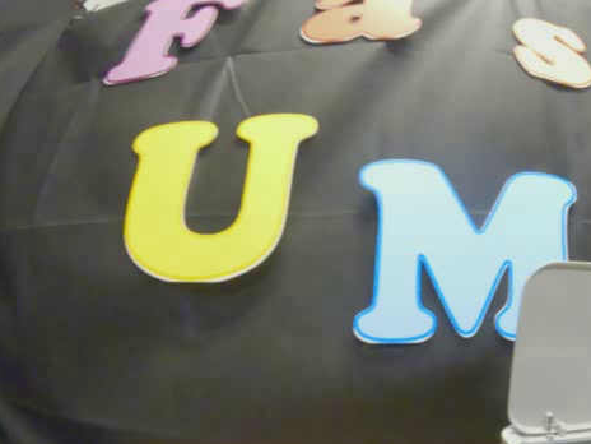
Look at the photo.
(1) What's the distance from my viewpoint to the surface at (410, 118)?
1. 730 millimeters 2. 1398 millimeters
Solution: 1. 730 millimeters
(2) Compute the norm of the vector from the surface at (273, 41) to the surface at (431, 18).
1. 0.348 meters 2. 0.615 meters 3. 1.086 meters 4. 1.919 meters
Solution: 1. 0.348 meters
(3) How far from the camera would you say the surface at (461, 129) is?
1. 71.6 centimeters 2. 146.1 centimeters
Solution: 1. 71.6 centimeters
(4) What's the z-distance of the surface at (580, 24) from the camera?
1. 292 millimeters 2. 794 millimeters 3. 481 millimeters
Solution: 2. 794 millimeters
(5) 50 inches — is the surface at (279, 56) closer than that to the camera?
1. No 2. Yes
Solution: 2. Yes
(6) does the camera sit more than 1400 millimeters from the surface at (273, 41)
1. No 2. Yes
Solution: 1. No
